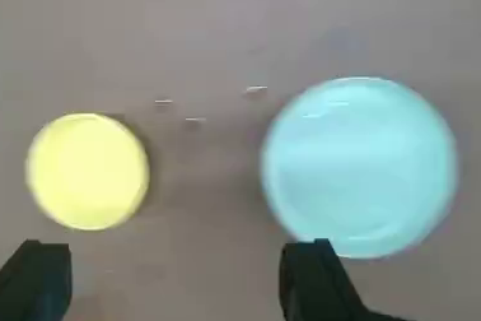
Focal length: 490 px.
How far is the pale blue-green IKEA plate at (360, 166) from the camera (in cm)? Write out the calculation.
Actual size ≈ 19.3 cm
Edge pixels: (261, 167), (457, 167)
Apparent size = 457 − 261 = 196 px
Depth = focal length × actual size ÷ apparent size = 490 × 19.3 ÷ 196 = 48.2 cm
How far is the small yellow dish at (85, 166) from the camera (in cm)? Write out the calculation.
Actual size ≈ 12.2 cm
Edge pixels: (26, 171), (148, 171)
Apparent size = 148 − 26 = 122 px
Depth = focal length × actual size ÷ apparent size = 490 × 12.2 ÷ 122 = 49.0 cm
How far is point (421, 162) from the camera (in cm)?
49.4
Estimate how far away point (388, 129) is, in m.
0.498
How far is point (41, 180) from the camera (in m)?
0.499
